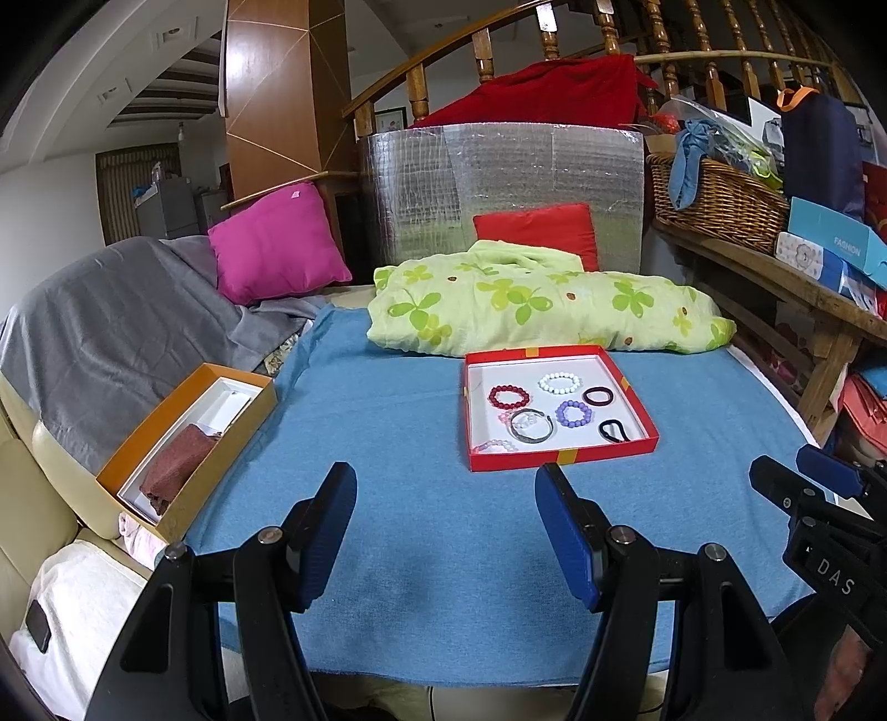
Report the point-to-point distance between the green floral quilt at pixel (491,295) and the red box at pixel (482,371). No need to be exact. 154 millimetres
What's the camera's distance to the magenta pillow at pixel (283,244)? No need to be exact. 813 millimetres
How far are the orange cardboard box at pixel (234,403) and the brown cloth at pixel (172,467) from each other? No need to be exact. 209 millimetres
